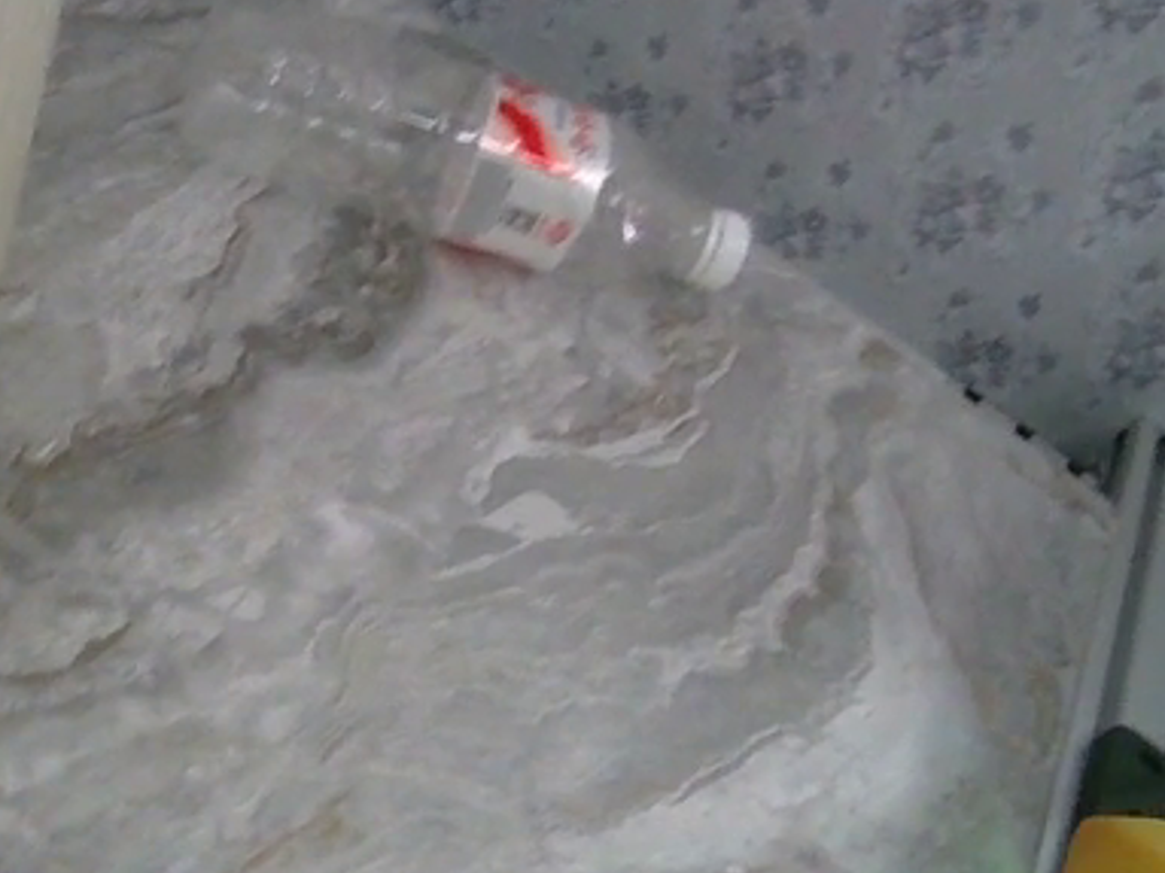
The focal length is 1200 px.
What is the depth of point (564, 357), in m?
0.468
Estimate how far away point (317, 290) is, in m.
0.444
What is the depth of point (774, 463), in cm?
47.2
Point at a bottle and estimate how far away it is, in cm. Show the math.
Position in the image: (317, 101)
Edges: (195, 56), (749, 244)
Size in pixels = sqrt((749 - 195)**2 + (244 - 56)**2) = 585 px
Physical size ~ 22.7 cm
Distance = focal length * physical size / size in pixels = 1200 * 22.7 / 585 = 46.6 cm
